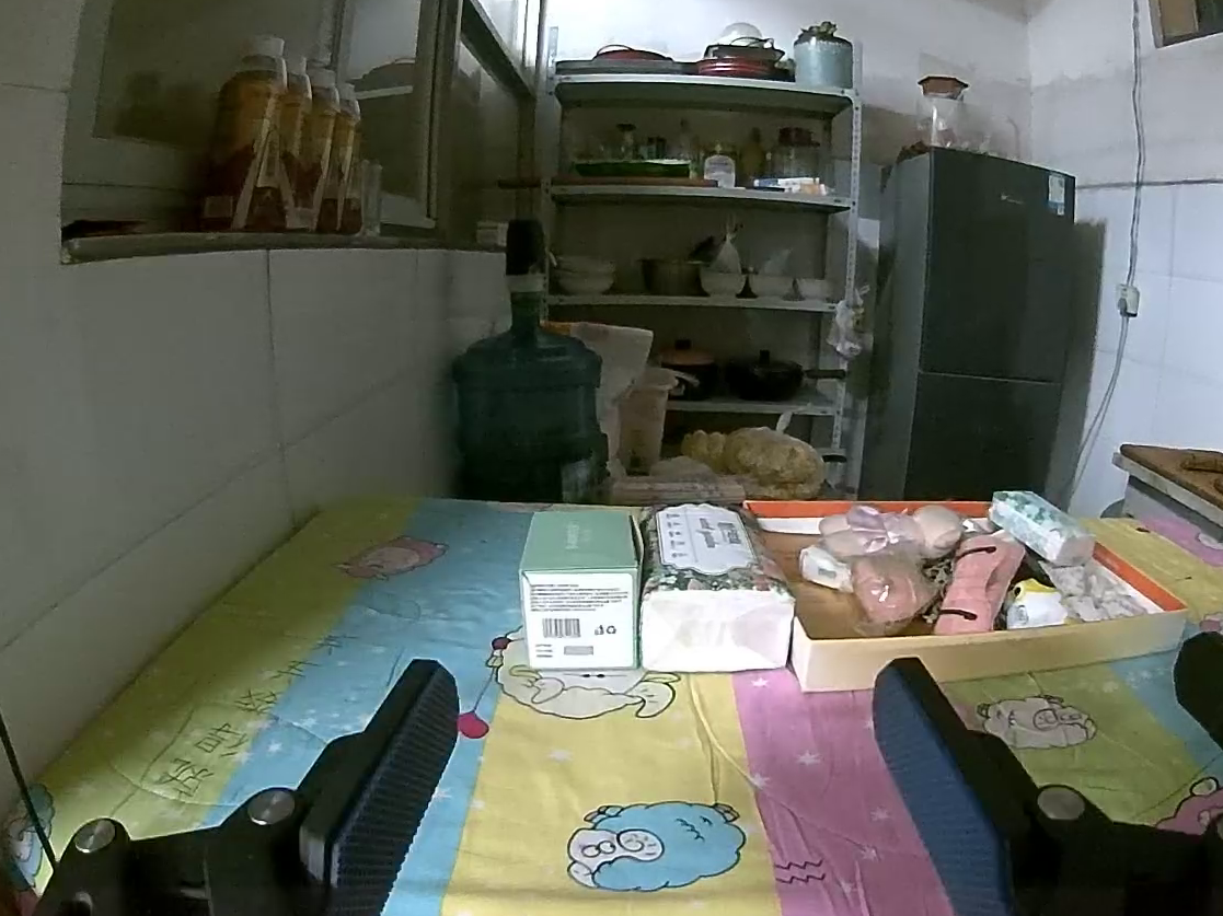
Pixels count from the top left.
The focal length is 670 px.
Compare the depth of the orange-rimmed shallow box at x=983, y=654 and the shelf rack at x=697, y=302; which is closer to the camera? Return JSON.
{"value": "orange-rimmed shallow box"}
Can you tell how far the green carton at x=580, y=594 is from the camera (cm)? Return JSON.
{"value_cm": 36.1}
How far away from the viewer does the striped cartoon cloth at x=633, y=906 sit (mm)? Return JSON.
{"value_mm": 222}
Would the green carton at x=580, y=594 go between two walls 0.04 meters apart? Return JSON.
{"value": false}
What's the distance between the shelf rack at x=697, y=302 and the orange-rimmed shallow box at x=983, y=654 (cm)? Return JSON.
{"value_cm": 186.6}
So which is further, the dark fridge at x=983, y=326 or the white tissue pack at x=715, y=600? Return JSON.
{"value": "dark fridge"}
